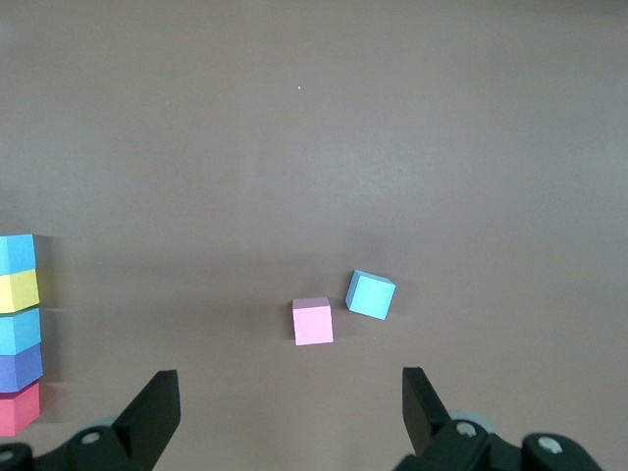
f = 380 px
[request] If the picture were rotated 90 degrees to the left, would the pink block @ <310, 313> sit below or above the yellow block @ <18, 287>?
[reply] above
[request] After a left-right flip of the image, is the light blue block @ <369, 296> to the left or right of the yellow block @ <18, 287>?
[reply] left
